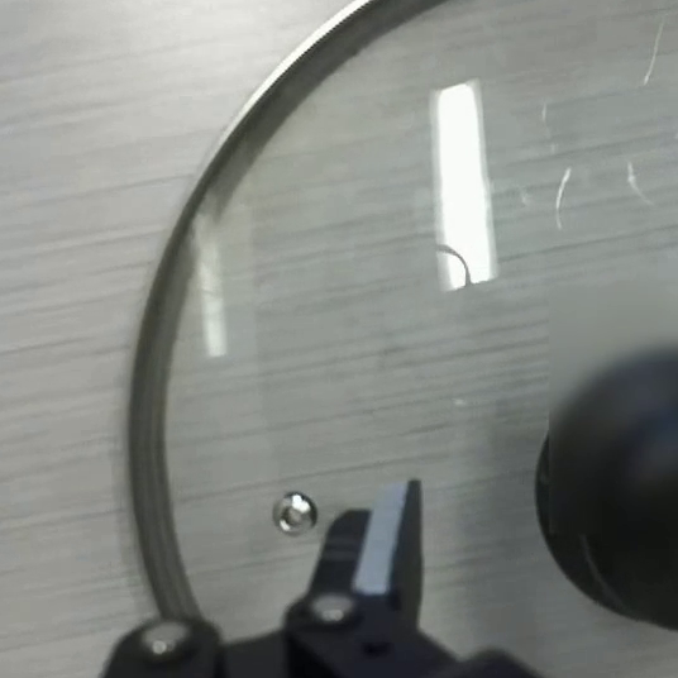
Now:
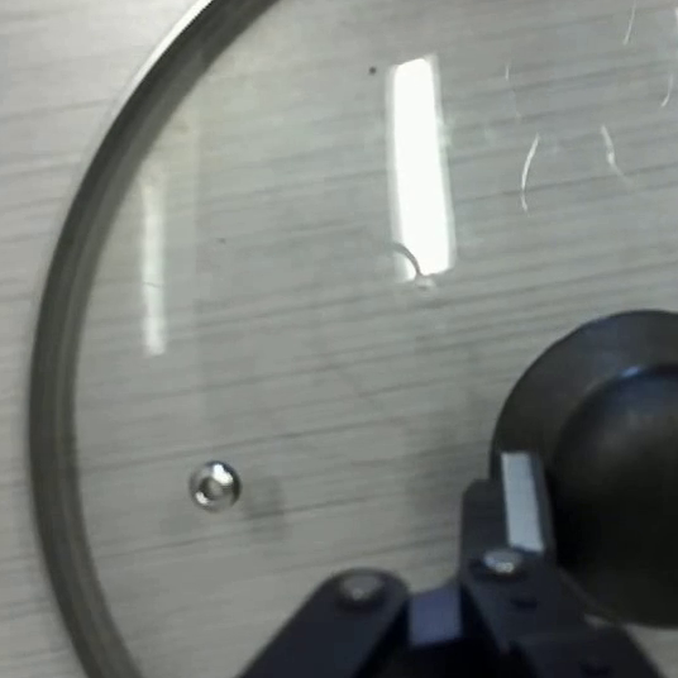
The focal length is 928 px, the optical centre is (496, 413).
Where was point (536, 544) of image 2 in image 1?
on the gripper
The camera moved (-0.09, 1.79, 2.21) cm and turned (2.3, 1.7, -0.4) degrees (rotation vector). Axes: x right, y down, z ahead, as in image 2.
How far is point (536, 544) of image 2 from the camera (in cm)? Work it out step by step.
Match in image 1: it moves with the camera, so can't triangulate
Estimated depth ≈ 13.2 cm
